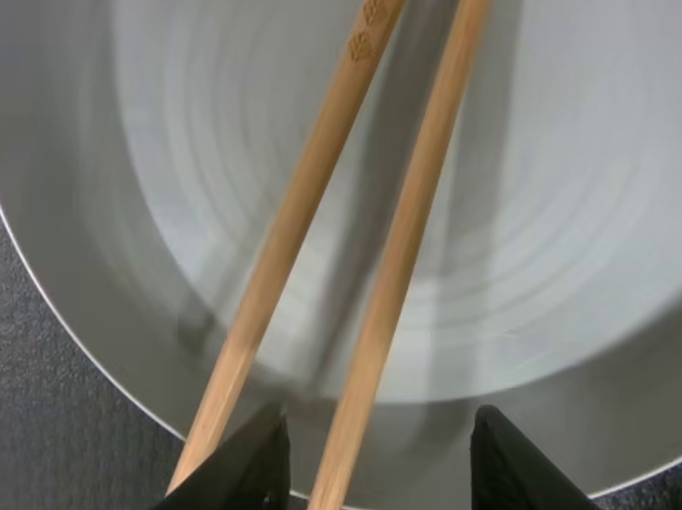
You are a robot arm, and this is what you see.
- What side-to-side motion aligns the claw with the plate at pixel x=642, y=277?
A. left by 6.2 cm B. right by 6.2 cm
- B
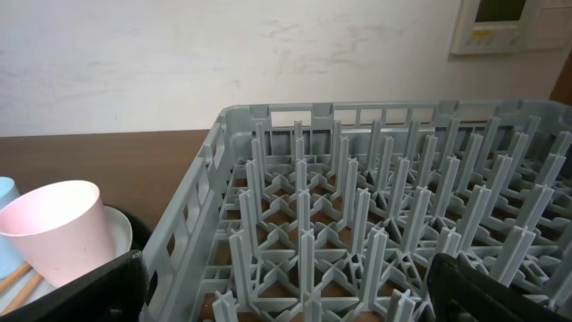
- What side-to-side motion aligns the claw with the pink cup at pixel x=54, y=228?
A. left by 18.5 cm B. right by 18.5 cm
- A
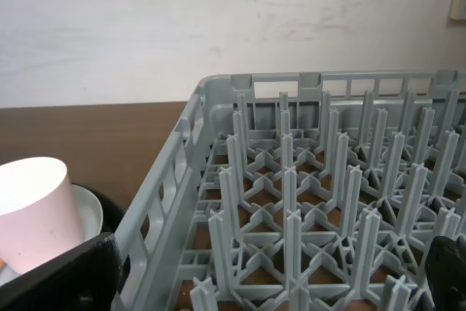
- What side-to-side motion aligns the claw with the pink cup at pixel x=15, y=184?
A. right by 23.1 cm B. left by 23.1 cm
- B
